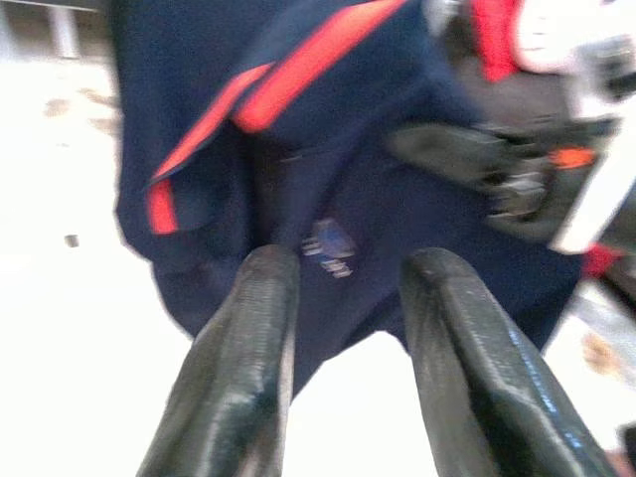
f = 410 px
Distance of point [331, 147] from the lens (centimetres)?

The estimated depth of point [331, 147] from the camera is 24.1 centimetres.

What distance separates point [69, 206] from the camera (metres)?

Along the camera's viewing axis, point [69, 206] is 0.968 metres out.

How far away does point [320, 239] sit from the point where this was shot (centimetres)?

The distance from the camera to point [320, 239] is 30.0 centimetres.

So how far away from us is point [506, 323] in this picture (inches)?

From the viewpoint of this photo, point [506, 323] is 2.5 inches away.

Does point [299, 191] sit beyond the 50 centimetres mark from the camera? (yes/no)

No.

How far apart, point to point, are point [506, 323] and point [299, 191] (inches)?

The estimated distance from point [299, 191] to point [506, 323] is 8.4 inches.

